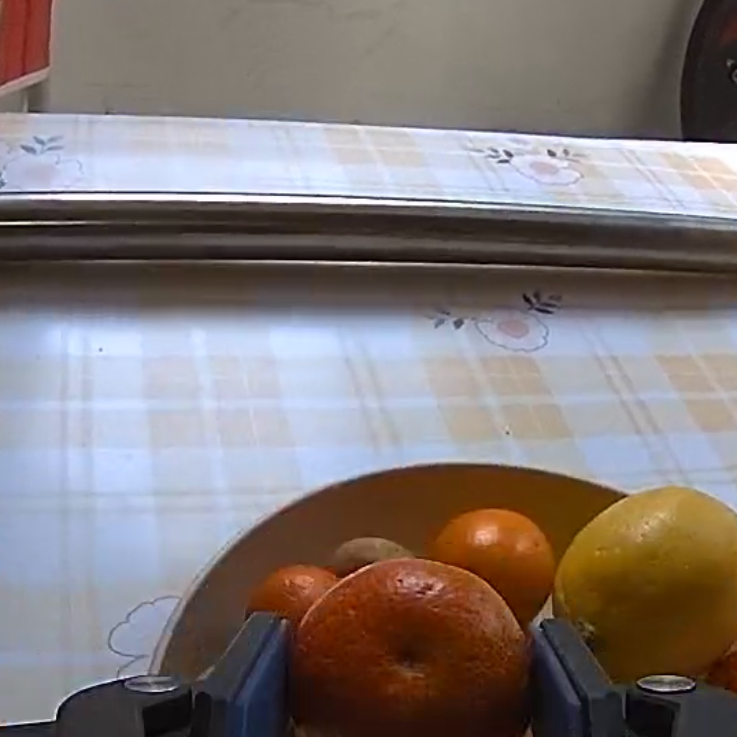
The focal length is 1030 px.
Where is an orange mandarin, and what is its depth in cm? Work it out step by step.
Pixel: (407, 682)
Edges: (292, 690), (528, 684)
Size in pixels = sqrt((528 - 292)**2 + (690 - 684)**2) = 236 px
Real size ~ 3.1 cm
Distance from the camera = focal length * real size / size in pixels = 1030 * 3.1 / 236 = 13.5 cm
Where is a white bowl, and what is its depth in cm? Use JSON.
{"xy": [271, 551], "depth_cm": 27.1}
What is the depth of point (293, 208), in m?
0.410
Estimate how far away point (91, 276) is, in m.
0.391
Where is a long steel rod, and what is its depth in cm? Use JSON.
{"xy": [148, 230], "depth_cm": 39.6}
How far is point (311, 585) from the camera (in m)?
0.250
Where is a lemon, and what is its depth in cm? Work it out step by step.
Pixel: (654, 581)
Edges: (600, 512), (726, 655)
Size in pixels = sqrt((726 - 600)**2 + (655 - 512)**2) = 191 px
Real size ~ 5.1 cm
Distance from the camera = focal length * real size / size in pixels = 1030 * 5.1 / 191 = 27.5 cm
